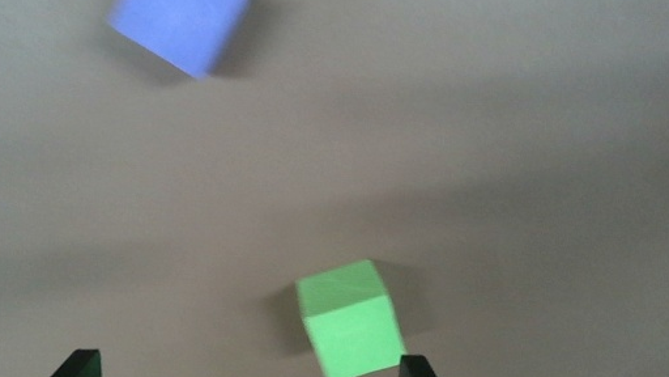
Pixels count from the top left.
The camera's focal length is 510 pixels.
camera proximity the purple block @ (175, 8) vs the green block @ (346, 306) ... purple block
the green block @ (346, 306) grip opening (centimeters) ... 6.2
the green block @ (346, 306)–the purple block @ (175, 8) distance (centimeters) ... 22.4
